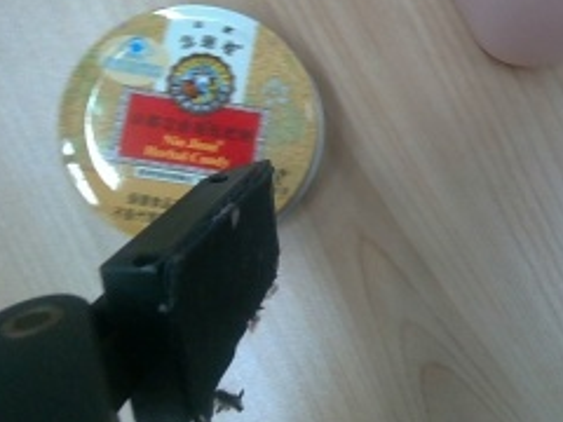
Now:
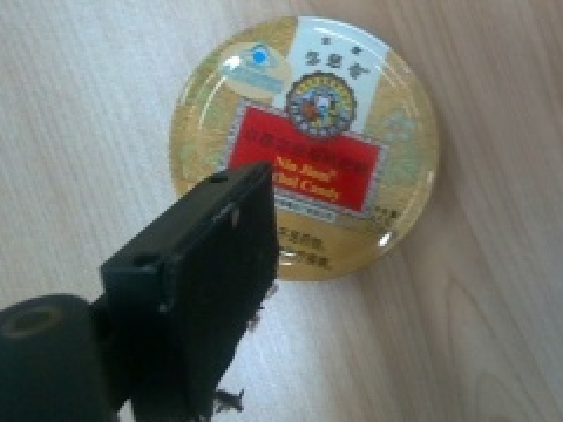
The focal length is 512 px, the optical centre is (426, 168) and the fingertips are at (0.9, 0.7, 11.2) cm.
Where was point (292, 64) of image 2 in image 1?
[168, 50]
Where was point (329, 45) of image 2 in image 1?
[201, 28]
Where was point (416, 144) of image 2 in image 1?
[295, 106]
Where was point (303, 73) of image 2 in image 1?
[180, 57]
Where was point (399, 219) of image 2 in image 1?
[289, 176]
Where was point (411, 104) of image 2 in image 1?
[285, 70]
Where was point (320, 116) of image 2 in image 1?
[201, 93]
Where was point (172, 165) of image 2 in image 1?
[64, 156]
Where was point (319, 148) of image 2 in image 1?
[204, 122]
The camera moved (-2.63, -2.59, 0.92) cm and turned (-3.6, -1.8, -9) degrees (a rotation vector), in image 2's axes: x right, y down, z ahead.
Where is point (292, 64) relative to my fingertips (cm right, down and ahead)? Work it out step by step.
Same point in image 1: (168, 50)
Lens distortion: small
Without the rotation = (168, 50) rotated by (3.6, 1.8, 9) degrees = (207, -20)
Disparity in x = 207 - 292 = -85 px
Pixels from centre = 207 - 426 = -219 px
Depth = (focal length · move right - pixels from centre · move ahead) / disparity = (512 · (-2.63) - (-219) · 0.92) / (-85) = (-1346.56 - (-201.48)) / (-85) = -1145.08 / (-85) = 13.5 cm
Right of the camera = (x - centre x) · depth / focal length = (292 - 426) · 13.5 / 512 = -3.5 cm
Down from the camera = (y - centre y) · depth / focal length = (64 - 168) · 13.5 / 512 = -2.7 cm
From the fingertips = (right, down, depth) - fingertips = (-3.5, -2.7, 13.5) - (0.9, 0.7, 11.2) = (-4.4, -3.4, 2.3) cm
Would the fingertips close on that exact spot? no
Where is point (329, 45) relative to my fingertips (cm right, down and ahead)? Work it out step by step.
Same point in image 1: (201, 28)
Lens distortion: small
Without the rotation = (201, 28) rotated by (3.6, 1.8, 9) degrees = (243, -38)
Disparity in x = 243 - 329 = -86 px
Pixels from centre = 243 - 426 = -183 px
Depth = (focal length · move right - pixels from centre · move ahead) / disparity = (512 · (-2.63) - (-183) · 0.92) / (-86) = (-1346.56 - (-168.36)) / (-86) = -1178.2 / (-86) = 13.7 cm
Right of the camera = (x - centre x) · depth / focal length = (329 - 426) · 13.7 / 512 = -2.6 cm
Down from the camera = (y - centre y) · depth / focal length = (45 - 168) · 13.7 / 512 = -3.3 cm
From the fingertips = (right, down, depth) - fingertips = (-2.6, -3.3, 13.7) - (0.9, 0.7, 11.2) = (-3.5, -4.0, 2.5) cm
Would the fingertips close on that exact spot? no
